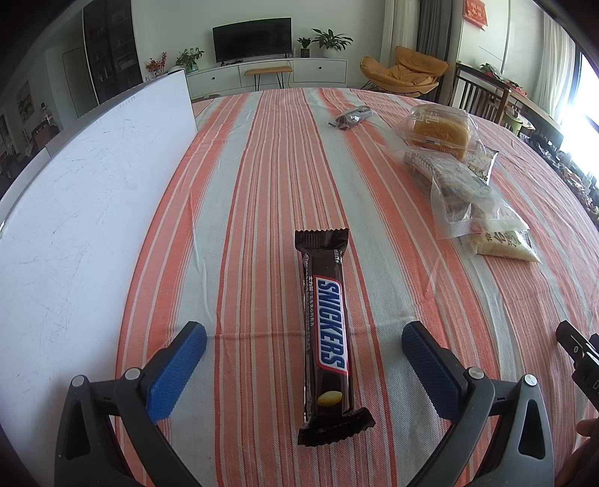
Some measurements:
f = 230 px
Hey, which is nearer the camera, pixel (431, 435) or pixel (145, 316)?
Pixel (431, 435).
Length of the straight line joining pixel (222, 441) and pixel (292, 86)?
110.8 inches.
How far away from the viewer does pixel (189, 141) sit?
9.5 inches.
